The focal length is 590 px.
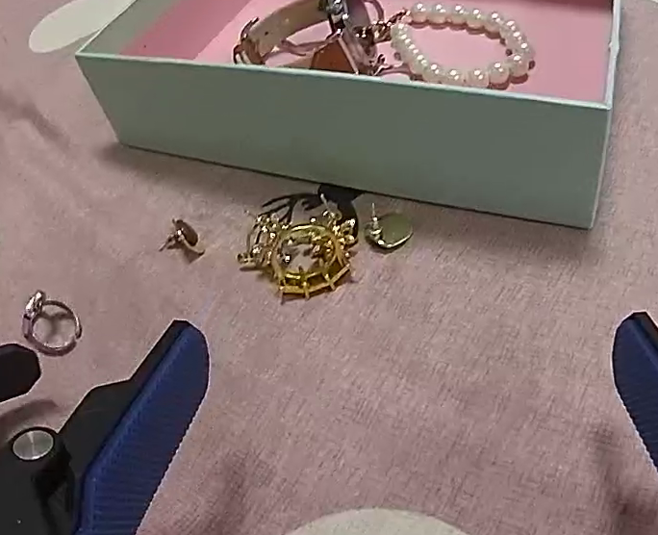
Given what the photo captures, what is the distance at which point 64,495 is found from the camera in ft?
0.249

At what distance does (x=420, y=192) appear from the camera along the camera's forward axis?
7.39 inches

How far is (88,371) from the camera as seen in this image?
0.174m

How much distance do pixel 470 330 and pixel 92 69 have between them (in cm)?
17.0

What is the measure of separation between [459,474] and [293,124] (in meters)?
0.117

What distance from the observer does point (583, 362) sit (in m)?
0.143

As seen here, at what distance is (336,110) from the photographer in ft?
0.567

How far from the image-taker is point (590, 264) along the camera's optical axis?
161 mm

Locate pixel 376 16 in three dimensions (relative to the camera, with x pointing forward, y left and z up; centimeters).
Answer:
(26.6, -2.1, 12.0)

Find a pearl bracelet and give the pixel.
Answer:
[463, 49]

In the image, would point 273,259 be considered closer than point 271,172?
Yes

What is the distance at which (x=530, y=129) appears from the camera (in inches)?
5.79

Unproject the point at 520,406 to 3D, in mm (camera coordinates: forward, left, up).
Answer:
(140, -47, -36)

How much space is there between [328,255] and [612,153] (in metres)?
0.103

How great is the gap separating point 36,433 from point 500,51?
8.85 inches

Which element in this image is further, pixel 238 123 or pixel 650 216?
pixel 238 123

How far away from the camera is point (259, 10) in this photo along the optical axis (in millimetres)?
291

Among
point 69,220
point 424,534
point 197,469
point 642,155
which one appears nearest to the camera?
point 424,534
